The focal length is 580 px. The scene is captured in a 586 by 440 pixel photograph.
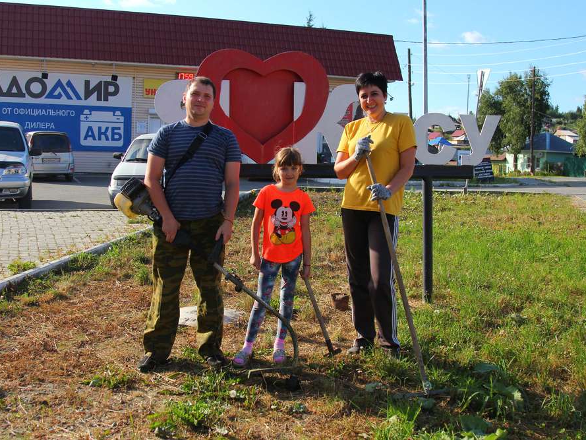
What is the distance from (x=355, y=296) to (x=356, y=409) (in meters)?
1.05

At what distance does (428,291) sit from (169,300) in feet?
9.13

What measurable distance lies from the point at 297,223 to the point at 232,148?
68cm

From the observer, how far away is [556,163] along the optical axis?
5658 cm

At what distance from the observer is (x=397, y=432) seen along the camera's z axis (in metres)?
2.99

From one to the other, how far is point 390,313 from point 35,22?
2462cm

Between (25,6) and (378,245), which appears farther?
(25,6)

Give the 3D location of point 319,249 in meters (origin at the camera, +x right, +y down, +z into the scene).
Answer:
(0.36, 0.40, 7.91)

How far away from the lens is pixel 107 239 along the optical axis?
321 inches

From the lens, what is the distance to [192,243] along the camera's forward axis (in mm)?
3813

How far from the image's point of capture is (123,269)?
653 centimetres

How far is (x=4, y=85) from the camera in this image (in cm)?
2385

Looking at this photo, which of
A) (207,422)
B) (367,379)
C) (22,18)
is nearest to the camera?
(207,422)

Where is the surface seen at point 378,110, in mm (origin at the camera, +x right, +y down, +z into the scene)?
(594, -760, 4053)

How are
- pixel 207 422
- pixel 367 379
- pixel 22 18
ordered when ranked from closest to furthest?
pixel 207 422, pixel 367 379, pixel 22 18

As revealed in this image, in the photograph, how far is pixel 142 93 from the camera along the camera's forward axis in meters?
25.1

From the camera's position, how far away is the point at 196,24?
2548 cm

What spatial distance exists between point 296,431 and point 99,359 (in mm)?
1649

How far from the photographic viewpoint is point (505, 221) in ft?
36.3

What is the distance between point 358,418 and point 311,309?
202 cm

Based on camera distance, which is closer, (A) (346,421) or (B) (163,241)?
(A) (346,421)

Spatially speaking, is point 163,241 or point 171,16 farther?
point 171,16

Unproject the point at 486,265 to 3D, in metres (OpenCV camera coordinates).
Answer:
(2.26, 0.53, 6.84)
